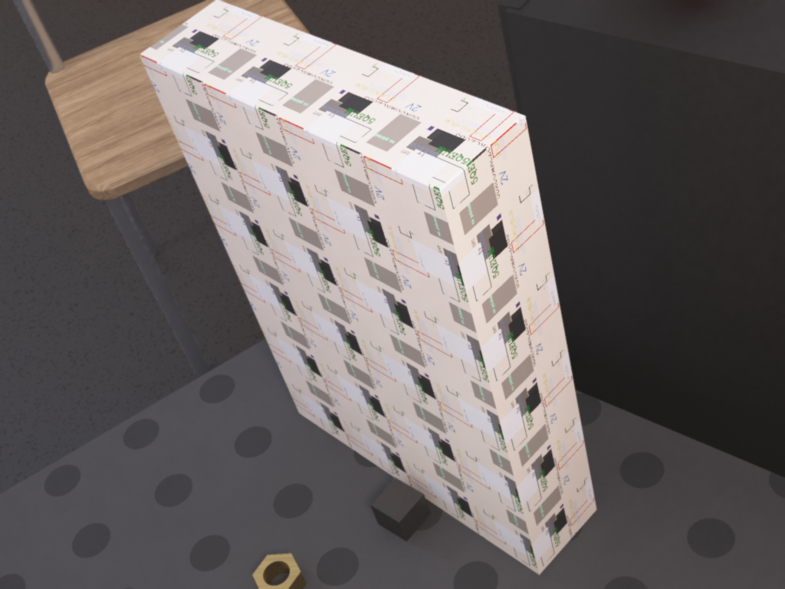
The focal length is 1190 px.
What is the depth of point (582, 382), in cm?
74.5
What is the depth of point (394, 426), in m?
0.680
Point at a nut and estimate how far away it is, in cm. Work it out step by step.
Position in the image: (277, 567)
Endpoints: (255, 571), (300, 571)
Size in the image = 300 − 255 = 45 px
Real size ≈ 2.7 cm
Distance = focal length × real size / size in the image = 1190 × 2.7 / 45 = 71.4 cm
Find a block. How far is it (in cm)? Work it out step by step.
Position in the image: (400, 508)
Endpoints: (381, 492), (420, 526)
Size in the image = √((420 − 381)² + (526 − 492)²) = 52 px
Real size ≈ 3.1 cm
Distance = focal length × real size / size in the image = 1190 × 3.1 / 52 = 70.9 cm
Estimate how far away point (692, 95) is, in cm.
52.3
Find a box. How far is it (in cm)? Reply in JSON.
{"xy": [390, 265], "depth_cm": 54.4}
